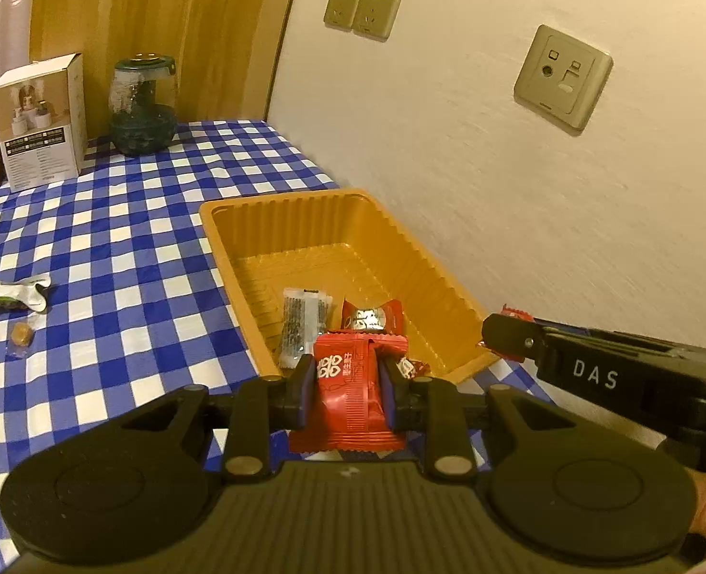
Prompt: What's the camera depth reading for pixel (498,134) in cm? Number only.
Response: 33.4

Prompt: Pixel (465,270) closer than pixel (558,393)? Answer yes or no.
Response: no

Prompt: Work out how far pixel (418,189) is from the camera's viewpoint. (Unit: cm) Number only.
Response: 44.5

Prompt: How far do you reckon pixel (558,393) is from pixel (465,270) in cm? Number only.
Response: 18.5

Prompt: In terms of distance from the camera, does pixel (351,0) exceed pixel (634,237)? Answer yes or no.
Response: yes

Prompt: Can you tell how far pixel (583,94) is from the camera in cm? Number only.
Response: 24.2

